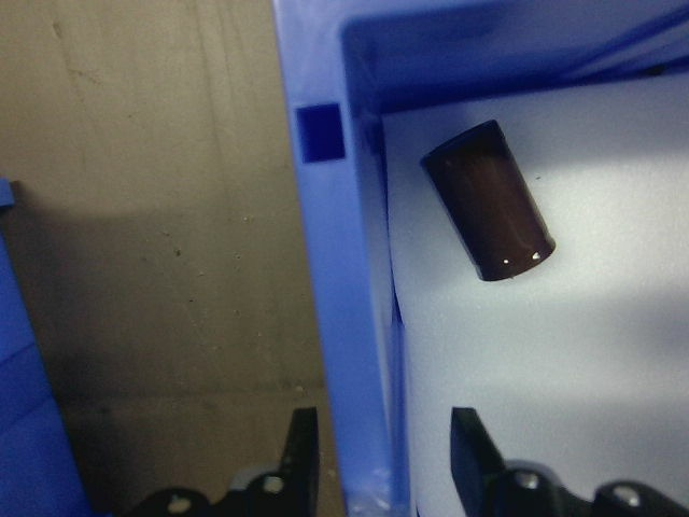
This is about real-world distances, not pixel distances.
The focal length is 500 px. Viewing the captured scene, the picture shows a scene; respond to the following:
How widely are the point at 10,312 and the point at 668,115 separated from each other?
316 mm

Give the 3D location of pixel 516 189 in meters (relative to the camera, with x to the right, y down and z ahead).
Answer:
(0.069, -0.028, 0.204)

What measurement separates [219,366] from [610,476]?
207mm

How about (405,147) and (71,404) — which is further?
(71,404)

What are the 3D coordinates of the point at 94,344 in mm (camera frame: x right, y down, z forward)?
(-134, 45, 261)

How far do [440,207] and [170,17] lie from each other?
148 mm

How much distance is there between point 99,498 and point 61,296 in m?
0.12

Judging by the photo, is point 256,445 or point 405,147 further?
point 256,445

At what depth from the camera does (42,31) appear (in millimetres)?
227

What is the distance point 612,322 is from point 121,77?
0.833ft

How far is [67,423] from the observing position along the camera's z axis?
273 mm

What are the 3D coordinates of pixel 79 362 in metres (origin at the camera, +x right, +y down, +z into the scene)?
(-0.143, 0.056, 0.264)

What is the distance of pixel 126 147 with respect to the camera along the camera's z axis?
23.6cm

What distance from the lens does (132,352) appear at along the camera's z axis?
10.23 inches

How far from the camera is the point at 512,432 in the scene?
0.815 feet

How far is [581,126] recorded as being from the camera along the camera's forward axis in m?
0.21

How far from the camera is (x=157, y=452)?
272 mm

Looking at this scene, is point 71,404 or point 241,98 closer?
point 241,98

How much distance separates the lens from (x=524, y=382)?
0.24 metres

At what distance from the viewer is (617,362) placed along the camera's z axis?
23.5 cm

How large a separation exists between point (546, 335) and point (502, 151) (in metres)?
0.09
